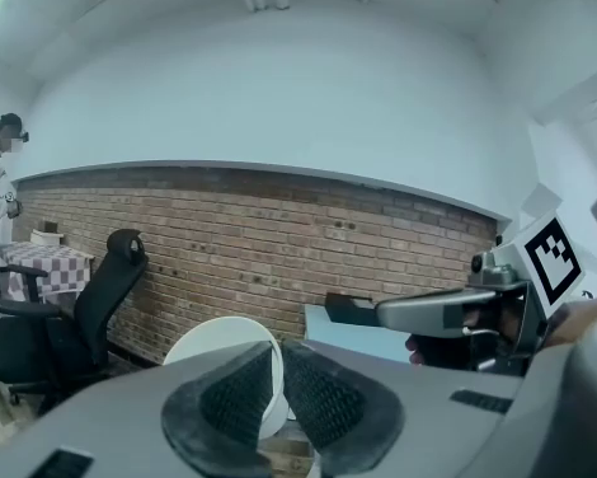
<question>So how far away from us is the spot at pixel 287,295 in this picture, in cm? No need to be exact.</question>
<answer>99cm</answer>
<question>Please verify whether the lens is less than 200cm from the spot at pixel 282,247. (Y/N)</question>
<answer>Y</answer>
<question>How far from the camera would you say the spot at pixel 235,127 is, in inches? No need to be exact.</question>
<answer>35in</answer>
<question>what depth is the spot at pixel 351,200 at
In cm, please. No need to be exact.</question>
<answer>102cm</answer>
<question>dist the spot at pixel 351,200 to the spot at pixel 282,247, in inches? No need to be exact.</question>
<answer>17in</answer>
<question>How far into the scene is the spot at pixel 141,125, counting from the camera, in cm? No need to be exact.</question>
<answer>88cm</answer>
